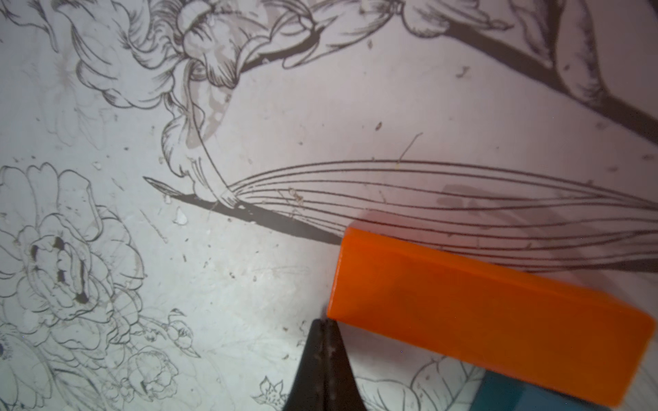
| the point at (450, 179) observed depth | 0.082 metres |
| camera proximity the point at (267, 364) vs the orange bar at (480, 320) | the orange bar at (480, 320) |
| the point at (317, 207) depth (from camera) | 0.092 metres |
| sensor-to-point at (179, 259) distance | 0.107 metres |
